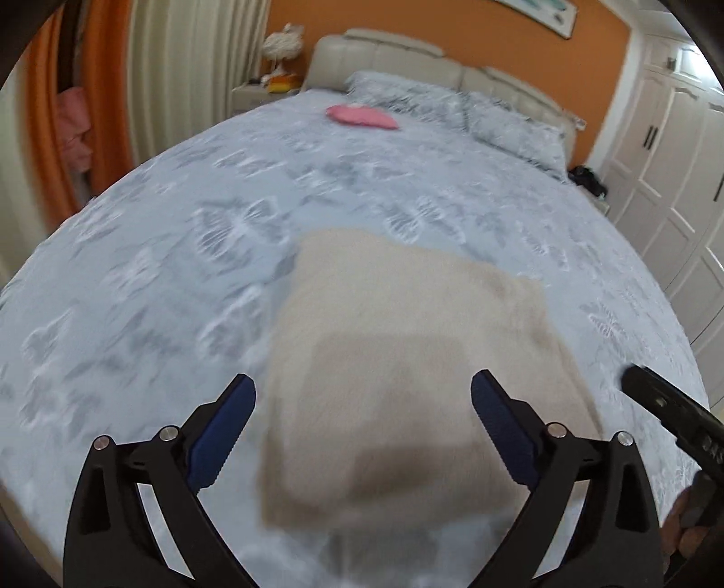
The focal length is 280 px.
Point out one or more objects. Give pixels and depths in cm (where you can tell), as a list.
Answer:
- bed (181, 235): 27.3 cm
- beige garment (398, 362)
- white wardrobe (670, 149)

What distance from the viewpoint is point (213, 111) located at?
121.8 cm

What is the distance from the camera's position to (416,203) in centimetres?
43.5

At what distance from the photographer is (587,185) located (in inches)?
60.36

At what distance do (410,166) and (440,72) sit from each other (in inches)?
50.58

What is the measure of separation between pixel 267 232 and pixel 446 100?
52.21 inches

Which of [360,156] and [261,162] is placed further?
[360,156]

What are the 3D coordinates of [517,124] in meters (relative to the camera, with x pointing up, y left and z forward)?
(0.904, -0.832, 1.097)

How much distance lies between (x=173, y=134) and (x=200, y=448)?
1.539 m

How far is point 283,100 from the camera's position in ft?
3.106

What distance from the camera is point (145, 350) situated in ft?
0.578

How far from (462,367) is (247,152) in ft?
1.763

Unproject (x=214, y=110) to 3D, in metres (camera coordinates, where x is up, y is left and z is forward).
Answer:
(1.107, 0.874, 1.222)

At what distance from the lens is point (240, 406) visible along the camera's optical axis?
9.3cm

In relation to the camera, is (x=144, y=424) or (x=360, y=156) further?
(x=360, y=156)

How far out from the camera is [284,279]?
0.262 m

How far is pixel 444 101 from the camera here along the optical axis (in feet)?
3.620

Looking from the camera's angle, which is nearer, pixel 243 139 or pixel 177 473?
pixel 177 473
